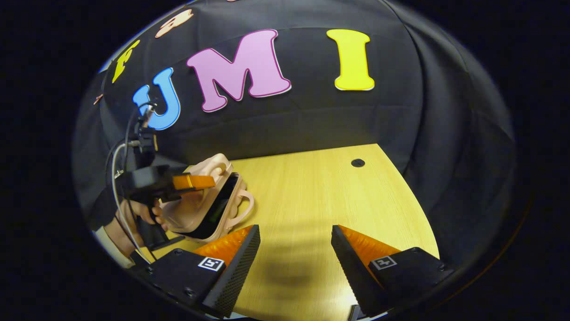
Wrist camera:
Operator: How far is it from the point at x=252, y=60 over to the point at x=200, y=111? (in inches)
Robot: 12.3 inches
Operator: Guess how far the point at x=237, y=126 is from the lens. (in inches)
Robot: 23.1 inches
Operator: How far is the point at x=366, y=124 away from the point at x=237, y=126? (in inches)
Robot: 21.3 inches
